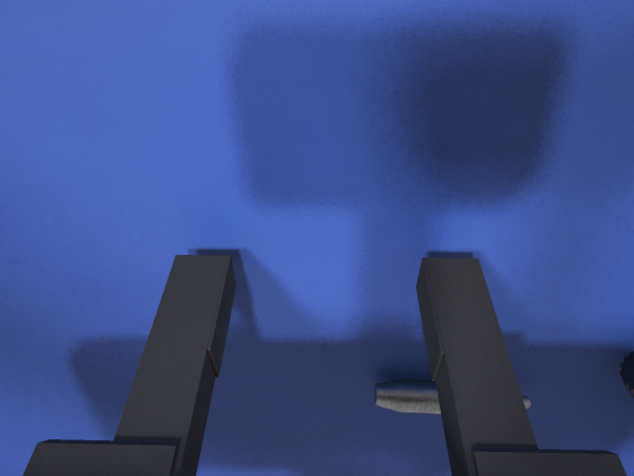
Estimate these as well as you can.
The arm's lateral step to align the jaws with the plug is 25 millimetres right.
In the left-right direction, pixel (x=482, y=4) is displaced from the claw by 25 millimetres right.
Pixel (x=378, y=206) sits 19 millimetres from the gripper's fingertips.
